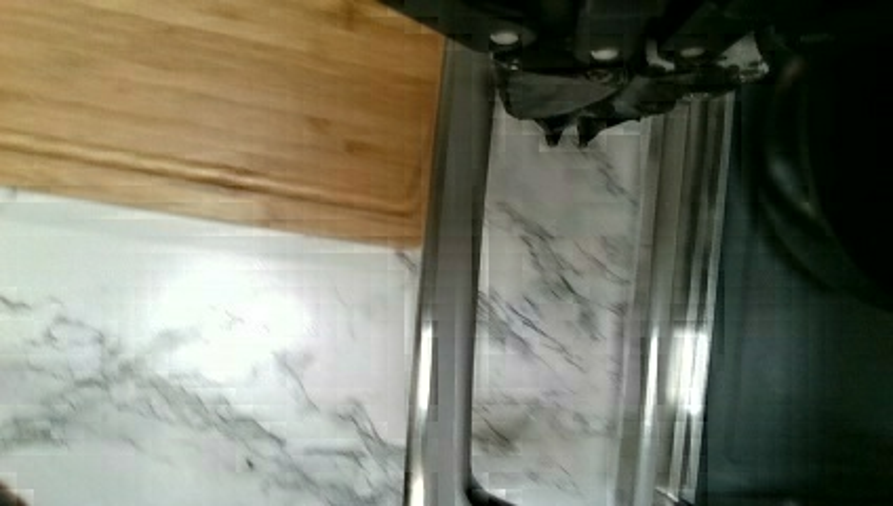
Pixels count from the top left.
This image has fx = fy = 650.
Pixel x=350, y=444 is 0 in above the counter.
